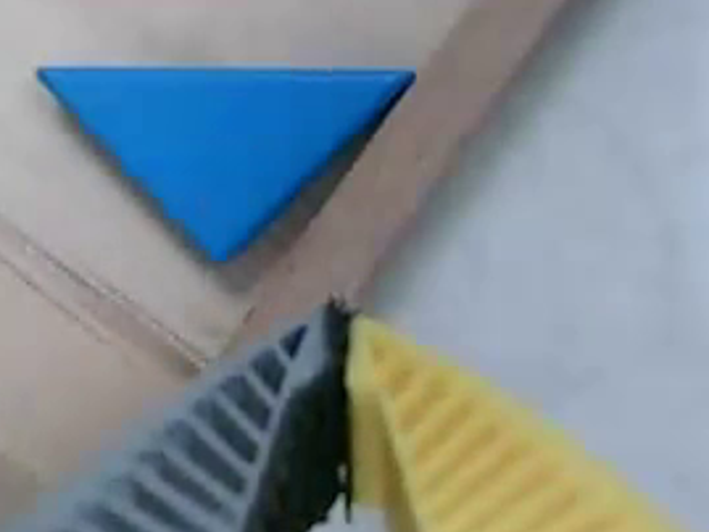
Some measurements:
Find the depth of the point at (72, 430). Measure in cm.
17 centimeters
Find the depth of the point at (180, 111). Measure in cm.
15 centimeters
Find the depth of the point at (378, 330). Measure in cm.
13 centimeters
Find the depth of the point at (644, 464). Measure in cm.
16 centimeters
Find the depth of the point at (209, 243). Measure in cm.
16 centimeters
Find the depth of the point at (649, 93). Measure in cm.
15 centimeters
